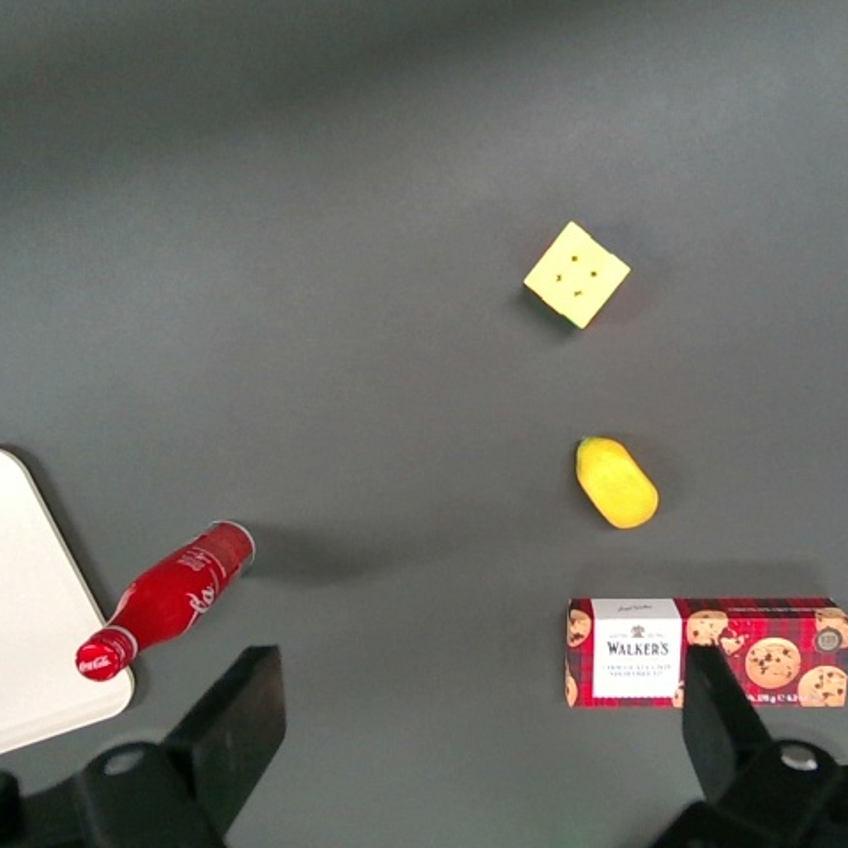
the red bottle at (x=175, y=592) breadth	0.05m
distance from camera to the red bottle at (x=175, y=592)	0.49m
